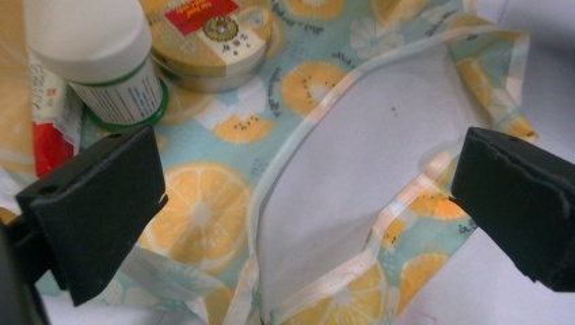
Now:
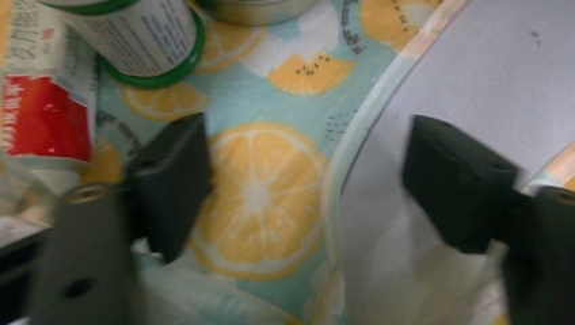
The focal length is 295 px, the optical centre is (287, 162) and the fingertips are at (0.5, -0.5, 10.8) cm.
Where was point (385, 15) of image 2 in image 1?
[298, 91]
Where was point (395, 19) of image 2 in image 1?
[304, 94]
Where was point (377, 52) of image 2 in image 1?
[290, 116]
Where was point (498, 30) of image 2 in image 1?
[371, 105]
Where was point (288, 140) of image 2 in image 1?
[225, 175]
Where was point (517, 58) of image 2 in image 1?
[383, 124]
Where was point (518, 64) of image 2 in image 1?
[383, 128]
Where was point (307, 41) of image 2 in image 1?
[242, 105]
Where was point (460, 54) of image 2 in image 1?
[346, 120]
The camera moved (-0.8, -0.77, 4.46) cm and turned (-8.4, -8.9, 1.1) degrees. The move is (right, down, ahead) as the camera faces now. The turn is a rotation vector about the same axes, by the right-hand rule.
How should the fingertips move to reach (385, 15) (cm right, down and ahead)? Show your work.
In image 1: (298, 91)
Lens distortion: small
With the camera's turn undone = (298, 91) rotated by (8.4, 8.9, -1.1) degrees = (344, 41)
Parallax in x = 344 − 385 = -41 px
Pixels from centre = 344 − 287 = 57 px
Depth = (focal length × move right − pixels from centre × move ahead) ÷ parallax = (295 × (-0.8) − 57 × 4.46) ÷ (-41) = (-236 − 254.22) ÷ (-41) = -490.22 ÷ (-41) = 12.0 cm
Right of the camera = (x − centre x) × depth ÷ focal length = (385 − 287) × 12.0 ÷ 295 = 4.0 cm
Down from the camera = (y − centre y) × depth ÷ focal length = (15 − 162) × 12.0 ÷ 295 = -6.0 cm
Offset = (right, down, depth) − fingertips = (4.0, -6.0, 12.0) − (0.5, -0.5, 10.8) = (3.5, -5.5, 1.2) cm
If I closed now, would that point be between the fingertips? no
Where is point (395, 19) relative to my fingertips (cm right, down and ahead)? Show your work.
In image 1: (304, 94)
Lens distortion: small
With the camera's turn undone = (304, 94) rotated by (8.4, 8.9, -1.1) degrees = (351, 44)
Parallax in x = 351 − 395 = -44 px
Pixels from centre = 351 − 287 = 64 px
Depth = (focal length × move right − pixels from centre × move ahead) ÷ parallax = (295 × (-0.8) − 64 × 4.46) ÷ (-44) = (-236 − 285.44) ÷ (-44) = -521.44 ÷ (-44) = 11.9 cm
Right of the camera = (x − centre x) × depth ÷ focal length = (395 − 287) × 11.9 ÷ 295 = 4.4 cm
Down from the camera = (y − centre y) × depth ÷ focal length = (19 − 162) × 11.9 ÷ 295 = -5.8 cm
Offset = (right, down, depth) − fingertips = (4.4, -5.8, 11.9) − (0.5, -0.5, 10.8) = (3.9, -5.3, 1.1) cm
If I closed now, would that point be between the fingertips? no
